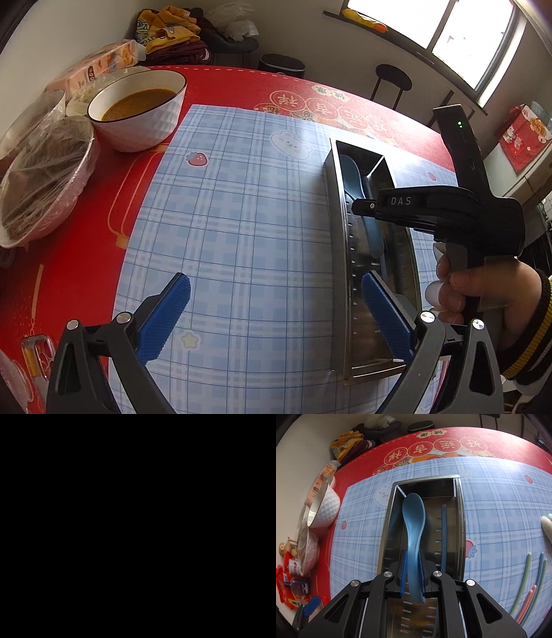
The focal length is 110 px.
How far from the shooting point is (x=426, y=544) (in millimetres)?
145

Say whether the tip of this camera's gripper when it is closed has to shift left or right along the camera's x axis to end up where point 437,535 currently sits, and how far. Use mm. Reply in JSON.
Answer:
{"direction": "right", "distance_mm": 33}

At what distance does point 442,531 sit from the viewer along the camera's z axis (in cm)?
14.0

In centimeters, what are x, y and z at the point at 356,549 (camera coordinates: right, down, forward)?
(-11.2, 4.3, 19.1)

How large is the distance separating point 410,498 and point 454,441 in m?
0.217

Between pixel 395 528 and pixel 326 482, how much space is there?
49.5cm

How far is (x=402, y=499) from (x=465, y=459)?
0.156 metres

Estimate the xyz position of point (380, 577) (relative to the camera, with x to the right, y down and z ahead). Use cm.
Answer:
(-2.5, 3.8, 7.5)

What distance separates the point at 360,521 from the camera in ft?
0.686

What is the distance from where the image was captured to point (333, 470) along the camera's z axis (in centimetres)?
42.2

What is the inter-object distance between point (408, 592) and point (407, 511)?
115mm

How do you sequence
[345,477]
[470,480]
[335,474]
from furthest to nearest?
1. [335,474]
2. [345,477]
3. [470,480]

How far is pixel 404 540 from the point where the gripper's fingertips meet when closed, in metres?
0.038

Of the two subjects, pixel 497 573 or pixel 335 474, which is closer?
pixel 497 573

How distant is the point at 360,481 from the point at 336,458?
0.511 metres

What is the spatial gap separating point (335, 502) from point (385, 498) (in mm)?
178

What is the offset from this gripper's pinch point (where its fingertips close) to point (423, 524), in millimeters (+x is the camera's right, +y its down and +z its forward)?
(13, -42, 5)

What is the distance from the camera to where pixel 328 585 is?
0.661 ft

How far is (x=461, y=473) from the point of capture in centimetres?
15.8

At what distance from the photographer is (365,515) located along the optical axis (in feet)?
0.682

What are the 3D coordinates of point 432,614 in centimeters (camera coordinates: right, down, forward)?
(2.8, 12.1, 11.1)

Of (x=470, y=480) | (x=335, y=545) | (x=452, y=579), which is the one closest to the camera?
(x=452, y=579)

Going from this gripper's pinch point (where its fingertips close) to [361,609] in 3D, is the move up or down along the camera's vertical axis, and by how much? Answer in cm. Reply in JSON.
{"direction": "down", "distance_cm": 2.3}

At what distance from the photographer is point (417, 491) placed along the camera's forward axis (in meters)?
0.155

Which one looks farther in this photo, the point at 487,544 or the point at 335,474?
the point at 335,474

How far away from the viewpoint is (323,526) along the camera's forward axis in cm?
23.6

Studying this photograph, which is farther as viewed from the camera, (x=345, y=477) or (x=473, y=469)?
(x=345, y=477)
